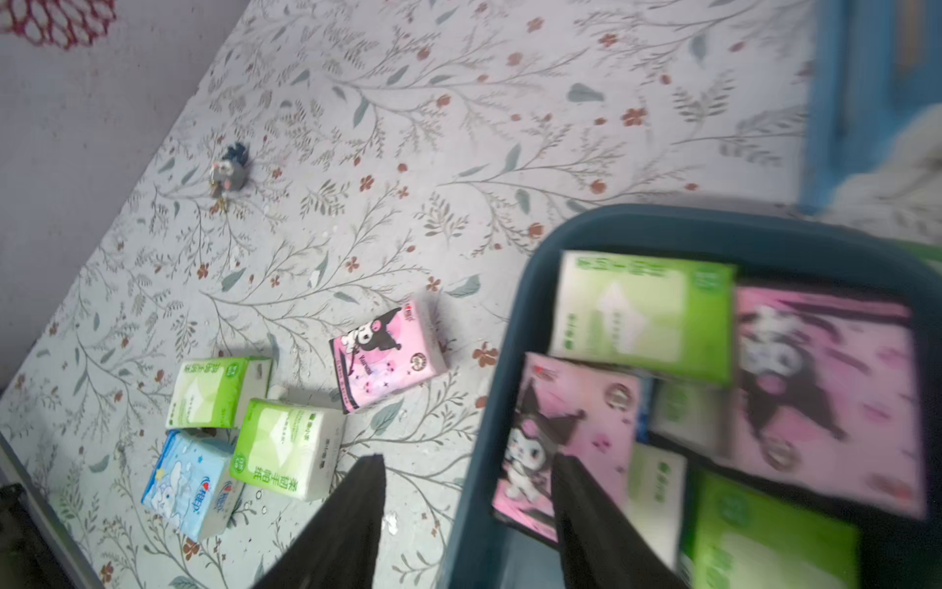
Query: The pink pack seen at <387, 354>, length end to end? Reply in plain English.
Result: About 74 mm, I think.
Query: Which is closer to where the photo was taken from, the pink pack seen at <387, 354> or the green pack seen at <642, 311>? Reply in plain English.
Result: The green pack.
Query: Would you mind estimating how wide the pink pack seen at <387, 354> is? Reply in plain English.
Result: About 49 mm across.
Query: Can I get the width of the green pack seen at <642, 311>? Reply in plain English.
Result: The green pack seen at <642, 311>: about 48 mm.
